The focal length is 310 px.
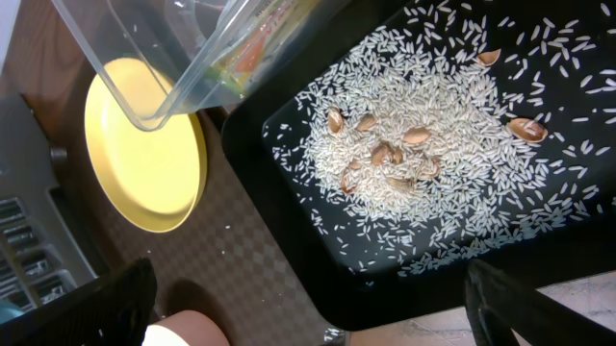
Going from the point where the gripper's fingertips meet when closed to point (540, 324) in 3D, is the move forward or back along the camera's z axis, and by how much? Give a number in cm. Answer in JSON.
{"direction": "back", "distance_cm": 3.0}

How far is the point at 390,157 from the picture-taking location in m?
0.22

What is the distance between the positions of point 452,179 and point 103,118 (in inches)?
14.90

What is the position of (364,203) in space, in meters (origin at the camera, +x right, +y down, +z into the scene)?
(0.045, 0.024, 0.240)

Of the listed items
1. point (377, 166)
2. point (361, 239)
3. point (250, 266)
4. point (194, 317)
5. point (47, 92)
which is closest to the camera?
point (377, 166)

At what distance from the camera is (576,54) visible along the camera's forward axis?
0.16m

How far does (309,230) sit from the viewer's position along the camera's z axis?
26.7cm

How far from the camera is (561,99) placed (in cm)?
16.9

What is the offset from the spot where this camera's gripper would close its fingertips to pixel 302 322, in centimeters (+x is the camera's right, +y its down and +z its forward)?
(-0.2, 11.2, 20.7)

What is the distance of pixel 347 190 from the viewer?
24.4cm

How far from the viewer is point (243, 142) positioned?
256 millimetres

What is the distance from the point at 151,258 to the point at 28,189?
0.645 feet

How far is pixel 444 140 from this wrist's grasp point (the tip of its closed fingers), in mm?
150

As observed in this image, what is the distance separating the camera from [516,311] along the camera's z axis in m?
0.07

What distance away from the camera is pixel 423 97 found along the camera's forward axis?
7.92 inches

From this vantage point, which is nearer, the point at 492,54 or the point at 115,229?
the point at 492,54

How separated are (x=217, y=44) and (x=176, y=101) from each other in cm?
3.9

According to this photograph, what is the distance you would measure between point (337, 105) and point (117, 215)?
344 mm

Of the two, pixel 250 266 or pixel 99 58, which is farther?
pixel 250 266

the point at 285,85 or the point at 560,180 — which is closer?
the point at 560,180

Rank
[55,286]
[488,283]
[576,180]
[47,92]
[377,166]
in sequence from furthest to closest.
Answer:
[47,92] → [55,286] → [377,166] → [576,180] → [488,283]

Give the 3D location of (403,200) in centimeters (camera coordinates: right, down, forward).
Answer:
(7.1, 2.1, 22.4)

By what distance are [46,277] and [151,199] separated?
177 millimetres

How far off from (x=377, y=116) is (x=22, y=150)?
496 millimetres

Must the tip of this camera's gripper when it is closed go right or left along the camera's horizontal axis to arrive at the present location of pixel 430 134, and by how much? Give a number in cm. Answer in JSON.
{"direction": "right", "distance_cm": 8.2}

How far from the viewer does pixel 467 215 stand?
20.6 centimetres

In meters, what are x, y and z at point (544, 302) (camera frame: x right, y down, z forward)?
(0.052, 0.028, 0.067)
